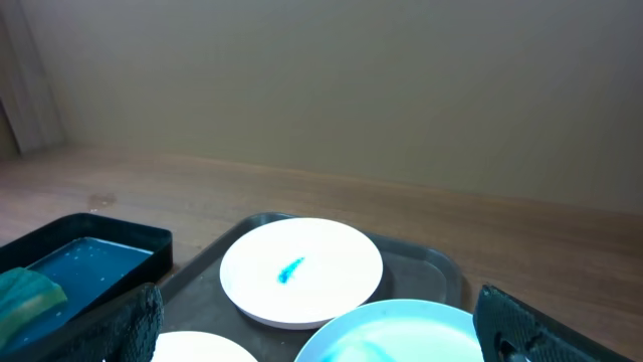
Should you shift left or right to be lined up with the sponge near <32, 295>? left
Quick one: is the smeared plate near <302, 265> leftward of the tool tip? Yes.
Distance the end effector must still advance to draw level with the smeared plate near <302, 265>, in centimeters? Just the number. 24.4
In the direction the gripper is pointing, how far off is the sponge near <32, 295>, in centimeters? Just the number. 17.6
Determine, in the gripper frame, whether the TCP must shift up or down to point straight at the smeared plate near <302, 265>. down
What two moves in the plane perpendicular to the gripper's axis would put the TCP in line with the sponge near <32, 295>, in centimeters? 29.2 to the left, 17.2 down
